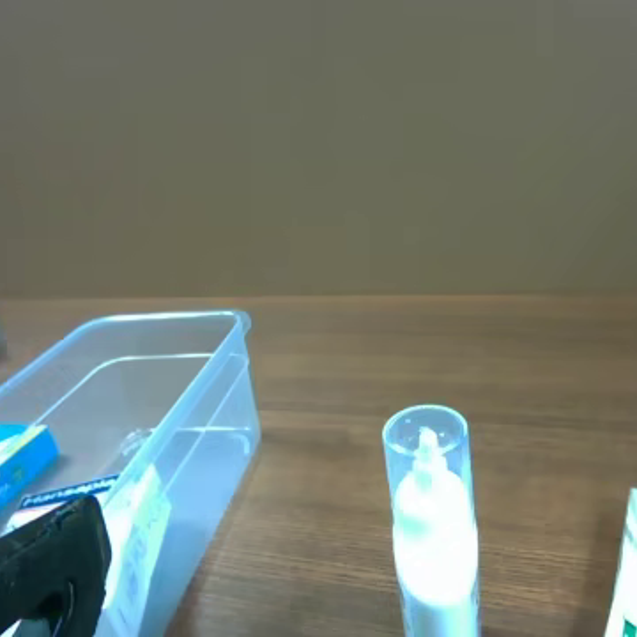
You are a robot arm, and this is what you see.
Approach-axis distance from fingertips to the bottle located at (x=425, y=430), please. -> Roughly 79 mm
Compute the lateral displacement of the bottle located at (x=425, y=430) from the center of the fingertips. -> 8 mm right
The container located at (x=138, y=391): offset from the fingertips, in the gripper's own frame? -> 198 mm left, 160 mm down, 296 mm forward
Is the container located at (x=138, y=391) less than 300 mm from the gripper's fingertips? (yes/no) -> No
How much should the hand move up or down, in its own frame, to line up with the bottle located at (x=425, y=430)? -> 37 mm down
